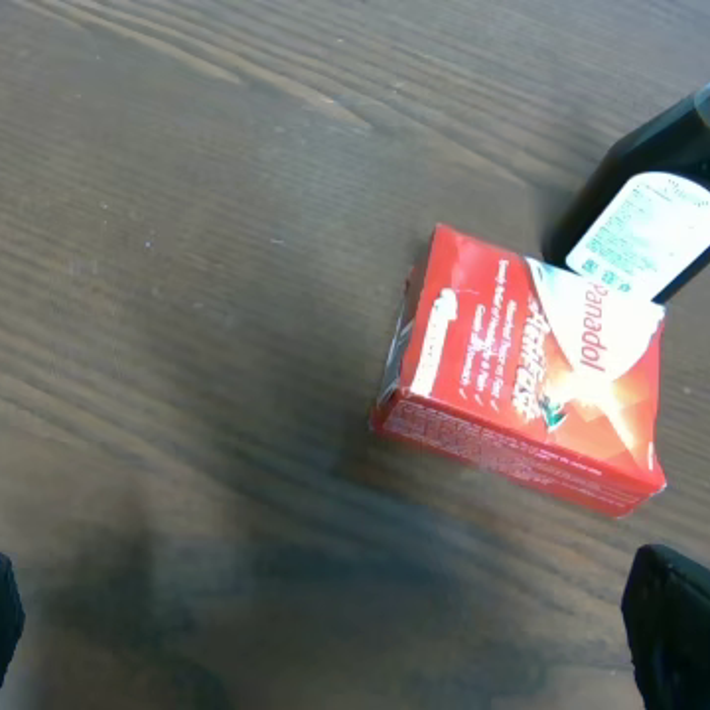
Q: For lining up with the red Panadol box near (519,391), which lateral direction is correct for the gripper?
1: left 2: right
A: 2
Q: Is advancing the gripper 51 mm enough to take its fingertips past the red Panadol box near (519,391)?
1: No 2: Yes
A: 1
